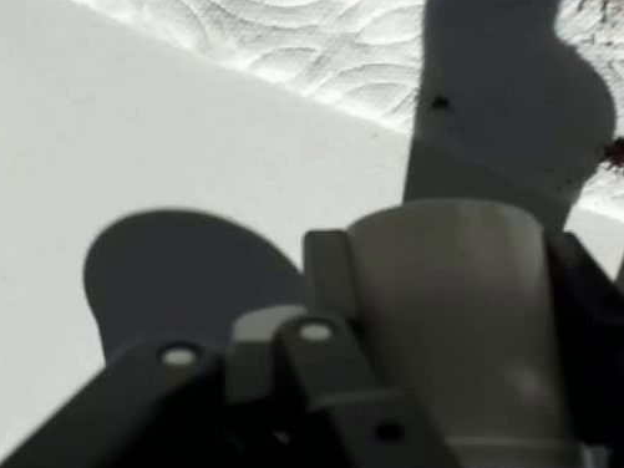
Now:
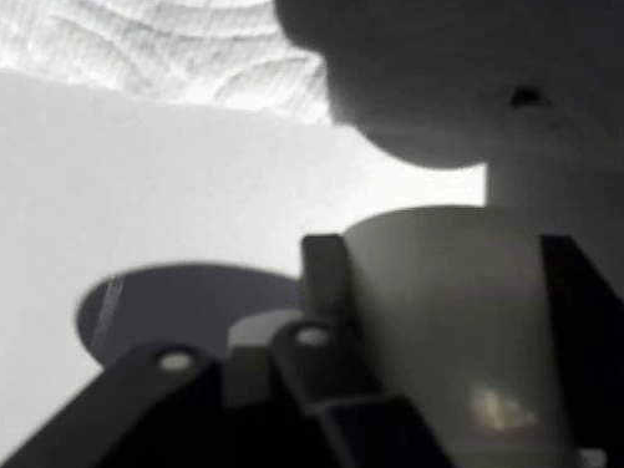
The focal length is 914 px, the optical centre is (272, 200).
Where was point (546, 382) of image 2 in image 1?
moved
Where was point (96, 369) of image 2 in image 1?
[84, 311]
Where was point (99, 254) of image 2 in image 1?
[127, 191]
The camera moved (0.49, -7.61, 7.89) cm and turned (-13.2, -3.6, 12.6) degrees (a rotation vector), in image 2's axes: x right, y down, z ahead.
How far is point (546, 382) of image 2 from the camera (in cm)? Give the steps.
In image 1: it moved, so can't triangulate
Depth: about 14.5 cm
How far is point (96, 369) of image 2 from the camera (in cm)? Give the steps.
In image 1: (84, 311)
Lens distortion: small
With the camera's turn undone = (84, 311) rotated by (13.2, 3.6, -12.6) degrees = (149, 133)
Parallax in y = 133 - 369 = -236 px
Pixels from centre = 133 - 200 = -67 px
Depth = (focal length * move down - pixels from centre * move ahead) / parallax = (914 * (-7.61) - (-67) * 7.89) / (-236) = (-6955.54 - (-528.63)) / (-236) = -6426.91 / (-236) = 27.2 cm
